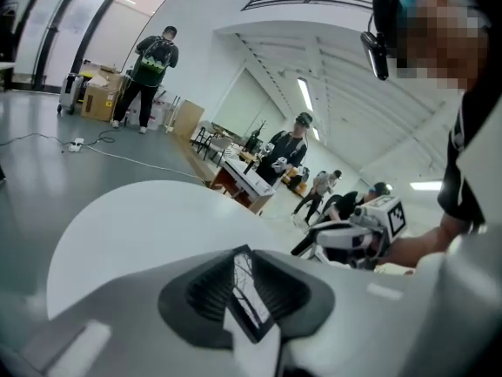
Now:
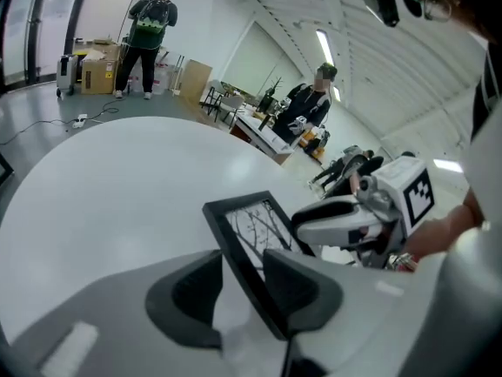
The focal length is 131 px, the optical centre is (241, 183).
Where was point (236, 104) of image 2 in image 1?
[224, 144]
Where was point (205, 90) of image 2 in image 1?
[197, 129]
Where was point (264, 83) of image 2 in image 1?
[250, 124]
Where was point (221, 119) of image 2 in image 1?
[210, 158]
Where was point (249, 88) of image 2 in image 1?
[236, 129]
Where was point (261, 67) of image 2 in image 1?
[248, 111]
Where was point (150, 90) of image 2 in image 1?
[145, 124]
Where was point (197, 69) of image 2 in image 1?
[190, 109]
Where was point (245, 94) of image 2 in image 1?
[233, 135]
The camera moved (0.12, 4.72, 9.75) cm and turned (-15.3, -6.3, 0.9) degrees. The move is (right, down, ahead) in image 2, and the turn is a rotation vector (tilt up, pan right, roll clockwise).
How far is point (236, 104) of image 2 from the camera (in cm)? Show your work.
In image 1: (224, 144)
Lens distortion: too large to triangulate
Depth by eye ≈ 236.0 cm
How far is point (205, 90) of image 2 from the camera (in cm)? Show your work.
In image 1: (197, 129)
Lens distortion: too large to triangulate
Depth by eye ≈ 285.0 cm
